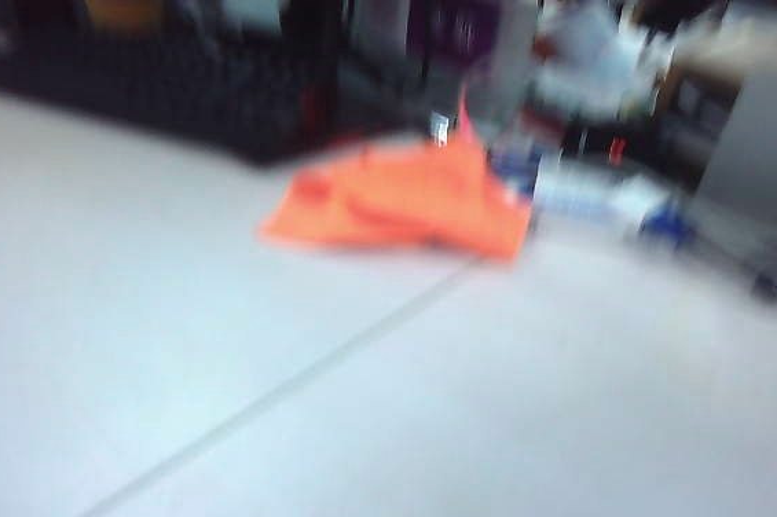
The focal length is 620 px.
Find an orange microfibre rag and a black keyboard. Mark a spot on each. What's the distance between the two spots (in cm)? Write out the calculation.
Orange microfibre rag: at (425, 193), depth ≈ 53.1 cm
Black keyboard: at (255, 96), depth ≈ 61.9 cm
Gap across the image ≈ 20.1 cm
Depth gap = 61.9 − 53.1 = 8.8 cm
Straight-line distance = √(gap across the image² + depth gap²) = √(20.1² + 8.8²) = 21.9 cm
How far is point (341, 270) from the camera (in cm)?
48.9
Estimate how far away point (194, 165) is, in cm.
59.2
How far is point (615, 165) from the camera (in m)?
0.609
